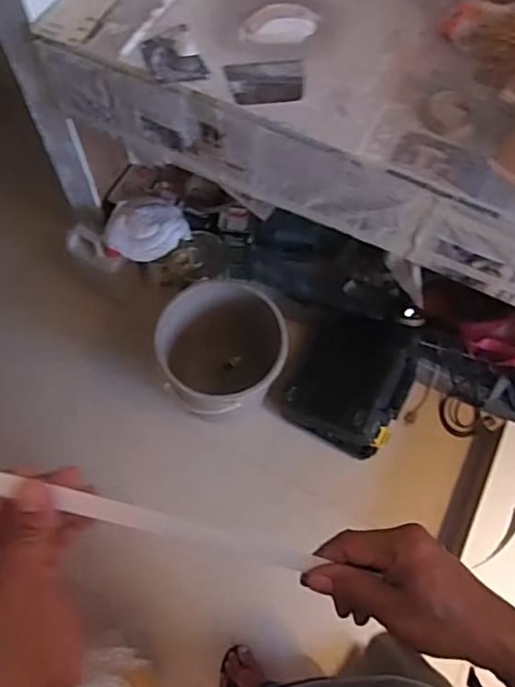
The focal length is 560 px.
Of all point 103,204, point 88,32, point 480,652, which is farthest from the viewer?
point 103,204

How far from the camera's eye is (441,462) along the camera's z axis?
1587 mm

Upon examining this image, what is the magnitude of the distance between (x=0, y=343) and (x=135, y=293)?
53.6cm

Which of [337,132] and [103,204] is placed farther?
[103,204]

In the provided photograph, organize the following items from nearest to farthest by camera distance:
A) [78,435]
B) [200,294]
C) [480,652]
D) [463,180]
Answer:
[480,652] < [463,180] < [200,294] < [78,435]

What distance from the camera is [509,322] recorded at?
1494 mm

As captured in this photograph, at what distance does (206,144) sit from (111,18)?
0.963 feet

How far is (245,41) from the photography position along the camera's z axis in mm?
1034

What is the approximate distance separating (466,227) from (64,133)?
3.048 ft

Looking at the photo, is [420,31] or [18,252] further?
[18,252]

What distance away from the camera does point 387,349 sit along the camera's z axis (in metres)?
1.69

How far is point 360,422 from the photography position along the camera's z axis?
4.582 ft

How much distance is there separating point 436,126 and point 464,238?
19.2 centimetres

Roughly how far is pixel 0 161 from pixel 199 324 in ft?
3.32

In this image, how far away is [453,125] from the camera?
94.3cm

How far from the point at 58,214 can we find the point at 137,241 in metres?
0.65

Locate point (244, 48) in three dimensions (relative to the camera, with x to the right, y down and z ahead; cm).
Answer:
(-2.6, -53.5, 102.8)

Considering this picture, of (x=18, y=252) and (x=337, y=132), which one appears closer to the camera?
(x=337, y=132)

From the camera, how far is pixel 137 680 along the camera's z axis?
3.696 feet

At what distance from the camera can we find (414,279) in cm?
116.4

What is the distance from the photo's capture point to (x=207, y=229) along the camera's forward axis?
62.80 inches

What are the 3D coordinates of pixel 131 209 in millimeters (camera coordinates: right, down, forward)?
(-342, -363, 1513)

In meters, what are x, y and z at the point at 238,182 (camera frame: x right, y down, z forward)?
(-0.041, -0.331, 1.158)
